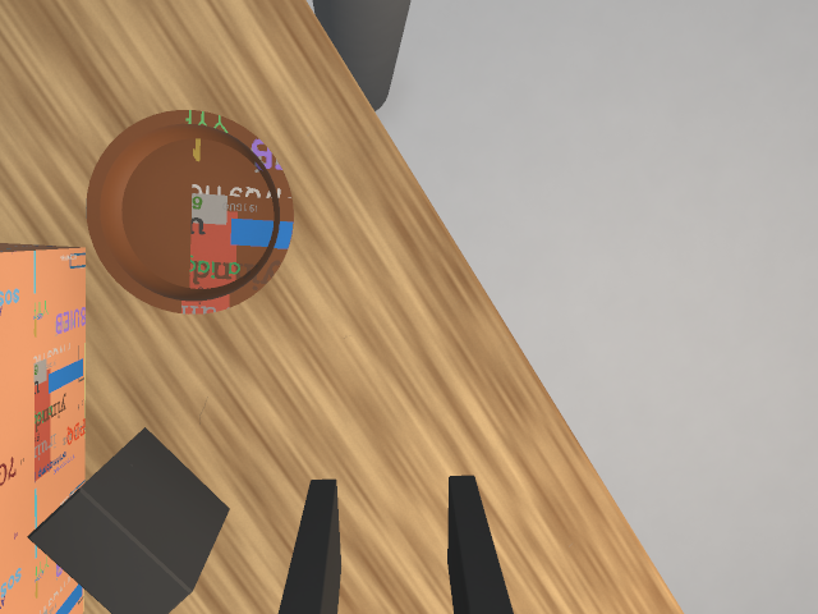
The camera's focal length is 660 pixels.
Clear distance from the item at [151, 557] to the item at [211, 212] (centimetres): 4.9
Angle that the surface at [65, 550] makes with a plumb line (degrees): 90
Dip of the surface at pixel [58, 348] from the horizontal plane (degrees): 90
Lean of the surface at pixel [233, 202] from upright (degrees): 90
